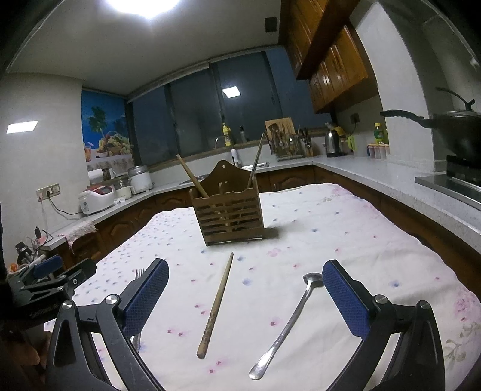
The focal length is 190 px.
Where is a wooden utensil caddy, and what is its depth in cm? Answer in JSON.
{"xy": [231, 213], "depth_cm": 40.9}
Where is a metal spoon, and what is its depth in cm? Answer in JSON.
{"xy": [313, 280], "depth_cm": 24.3}
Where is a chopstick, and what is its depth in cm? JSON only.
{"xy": [204, 344], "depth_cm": 17.0}
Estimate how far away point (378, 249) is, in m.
0.26
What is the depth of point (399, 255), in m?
0.22
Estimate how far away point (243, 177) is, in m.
0.45
